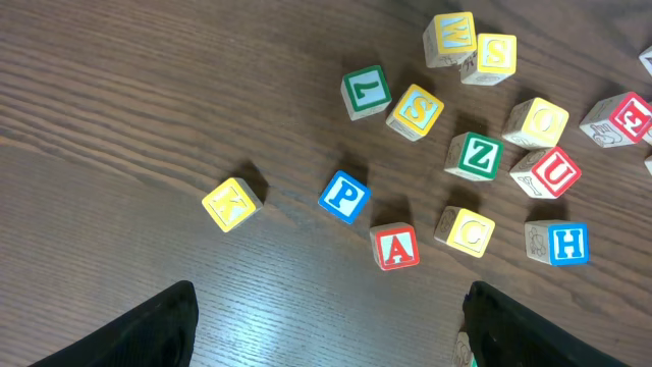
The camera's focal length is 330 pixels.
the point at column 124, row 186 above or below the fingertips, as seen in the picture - Above.
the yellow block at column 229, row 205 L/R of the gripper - Left.
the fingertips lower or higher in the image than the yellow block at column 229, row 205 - Lower.
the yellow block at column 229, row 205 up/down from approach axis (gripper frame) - 4.9 cm down.
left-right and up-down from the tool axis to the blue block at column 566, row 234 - 18.2 cm to the right; 7.2 cm down.
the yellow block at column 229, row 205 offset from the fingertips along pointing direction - 14.1 cm.
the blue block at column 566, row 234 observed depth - 24.9 cm.
